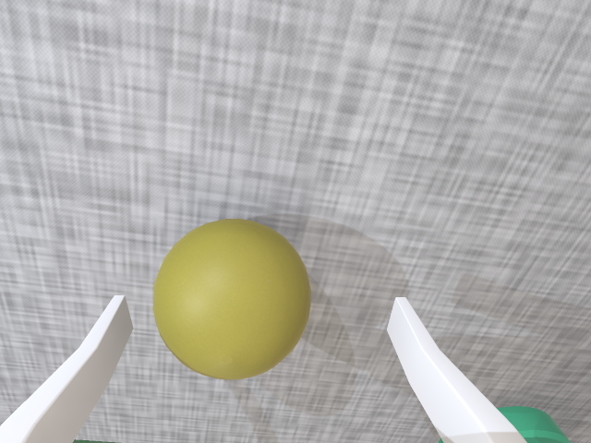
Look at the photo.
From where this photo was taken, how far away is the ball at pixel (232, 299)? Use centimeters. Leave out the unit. 10.9
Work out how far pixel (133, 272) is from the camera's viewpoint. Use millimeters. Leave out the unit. 171
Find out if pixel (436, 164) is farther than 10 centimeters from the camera Yes
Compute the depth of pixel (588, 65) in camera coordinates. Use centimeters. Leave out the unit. 14.5
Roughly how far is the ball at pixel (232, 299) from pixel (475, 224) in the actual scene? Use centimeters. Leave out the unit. 13.3
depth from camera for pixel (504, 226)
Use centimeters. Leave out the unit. 18.0
